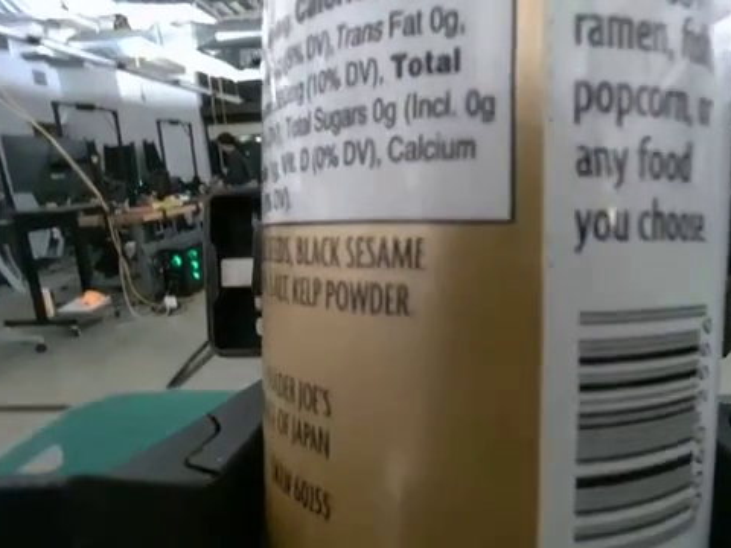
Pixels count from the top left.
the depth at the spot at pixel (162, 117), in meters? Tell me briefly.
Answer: In this image, the depth of the spot at pixel (162, 117) is roughly 5.340m.
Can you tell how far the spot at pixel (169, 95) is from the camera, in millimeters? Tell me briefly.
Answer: The depth of the spot at pixel (169, 95) is 5388mm.
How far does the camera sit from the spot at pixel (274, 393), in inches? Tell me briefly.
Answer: The distance between the lens and the spot at pixel (274, 393) is 2.6in.
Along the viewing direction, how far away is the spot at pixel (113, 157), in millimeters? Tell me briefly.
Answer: From where the picture was taken, the spot at pixel (113, 157) is about 4772mm away.
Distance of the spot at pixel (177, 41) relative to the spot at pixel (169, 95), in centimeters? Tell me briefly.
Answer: As the crow flies, the spot at pixel (169, 95) to the spot at pixel (177, 41) is 57.4cm.
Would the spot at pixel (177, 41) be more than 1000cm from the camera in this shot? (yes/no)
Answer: no
